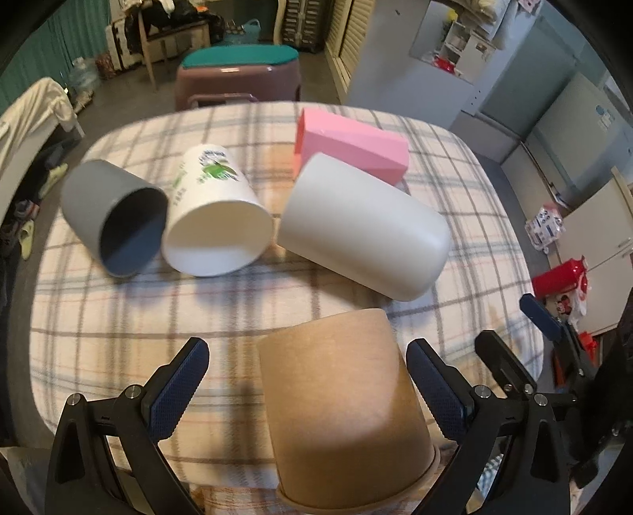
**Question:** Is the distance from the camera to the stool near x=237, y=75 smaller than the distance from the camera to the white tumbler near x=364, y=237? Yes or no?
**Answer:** no

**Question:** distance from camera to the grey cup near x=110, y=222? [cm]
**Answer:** 16.2 centimeters

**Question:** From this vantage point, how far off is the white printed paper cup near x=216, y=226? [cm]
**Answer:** 13.2 centimeters

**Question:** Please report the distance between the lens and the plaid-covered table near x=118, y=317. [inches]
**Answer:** 5.8 inches

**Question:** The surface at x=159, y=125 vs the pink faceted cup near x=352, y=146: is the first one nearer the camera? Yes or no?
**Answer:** no

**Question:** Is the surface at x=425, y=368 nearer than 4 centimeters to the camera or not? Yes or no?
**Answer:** no

